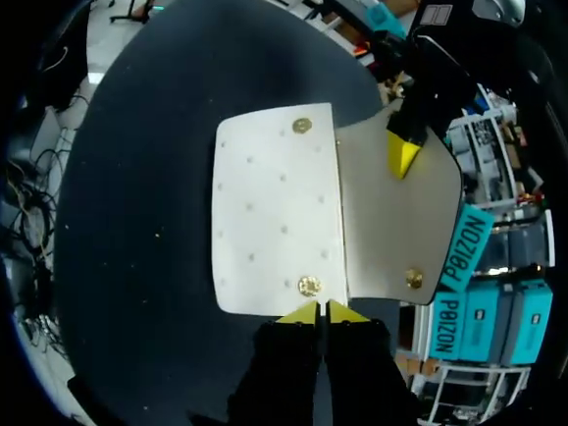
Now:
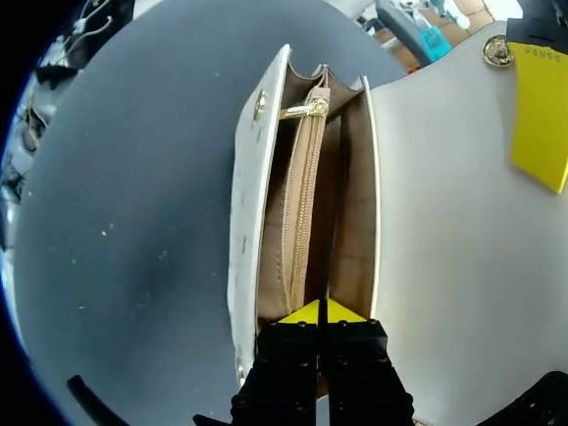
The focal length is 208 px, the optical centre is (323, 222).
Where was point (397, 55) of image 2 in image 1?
[343, 31]
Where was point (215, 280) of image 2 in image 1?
hidden
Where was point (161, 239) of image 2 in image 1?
[203, 228]
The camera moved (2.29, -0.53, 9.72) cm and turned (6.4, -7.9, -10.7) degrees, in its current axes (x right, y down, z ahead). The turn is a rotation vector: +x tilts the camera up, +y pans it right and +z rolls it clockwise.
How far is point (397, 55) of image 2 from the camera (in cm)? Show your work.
In image 1: (343, 31)
Lens distortion: too large to triangulate
Depth by eye ≈ 210.3 cm
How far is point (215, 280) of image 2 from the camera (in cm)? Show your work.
In image 1: hidden, so can't triangulate
Depth by eye ≈ 16.0 cm
